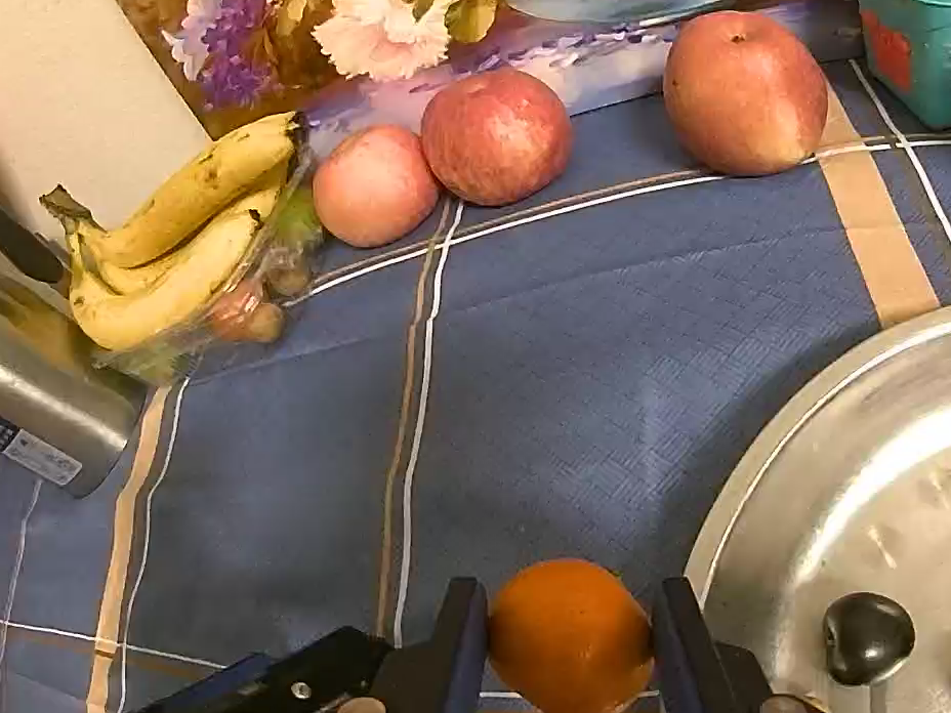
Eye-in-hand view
(1) From the camera's view, to reach the steel kettle, which way must the orange at x=568, y=638 travel horizontally?
Solution: left
(2) Estimate the width of the orange at x=568, y=638: is it above 1.9 cm?
Solution: Yes
(3) Which is it in the photo: is the steel kettle up or down from the orange at x=568, y=638?
Solution: up
(4) Compared with the orange at x=568, y=638, is the steel kettle closer to the camera or farther from it?
Solution: farther
